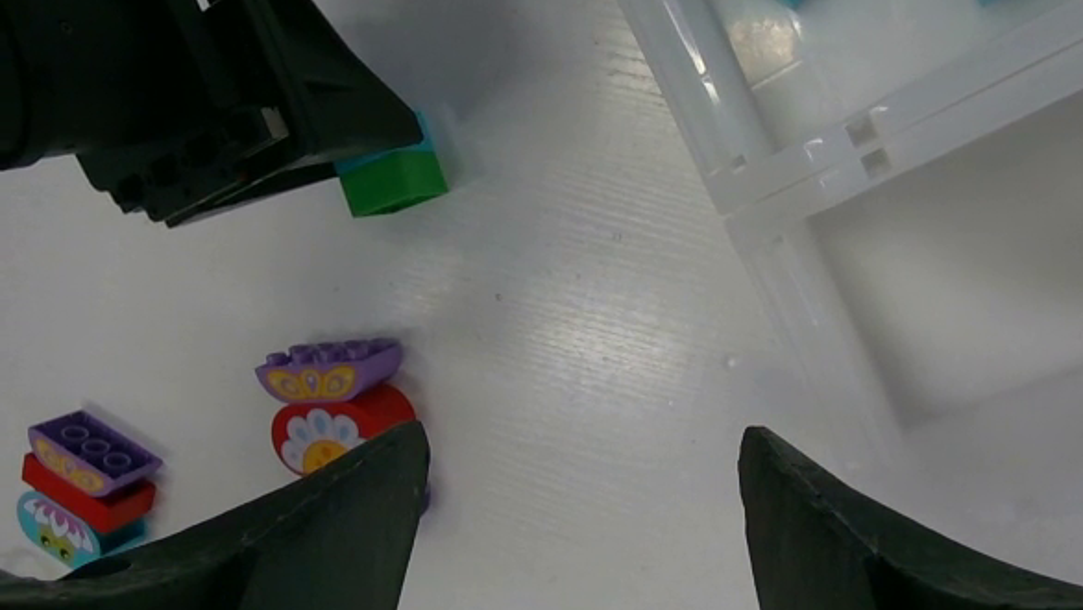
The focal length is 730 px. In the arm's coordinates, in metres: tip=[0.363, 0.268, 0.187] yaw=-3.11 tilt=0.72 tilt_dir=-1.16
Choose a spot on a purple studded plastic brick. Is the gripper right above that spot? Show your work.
Purple studded plastic brick: at (80, 448)
Where the gripper would land: (721, 313)
Offset right in the picture ~ -0.362 m
Offset up in the picture ~ -0.092 m
Picture right, in the arm's axes = (cos(yaw), sin(yaw)) = (cos(-3.11), sin(-3.11)) = (-1.000, -0.032)
Picture up, in the arm's axes = (-sin(yaw), cos(yaw)) = (0.032, -1.000)
Move = offset right * picture right + offset up * picture up = -0.362 * (-1.000, -0.032) + (-0.092) * (0.032, -1.000) = (0.359, 0.104) m
Target = tip + move = (0.363, 0.268) + (0.359, 0.104) = (0.722, 0.372) m
Distance to move = sqrt(0.359**2 + 0.104**2) = 0.374 m
Lined up (within 0.02 m)? 0.374 >= 0.02, so no
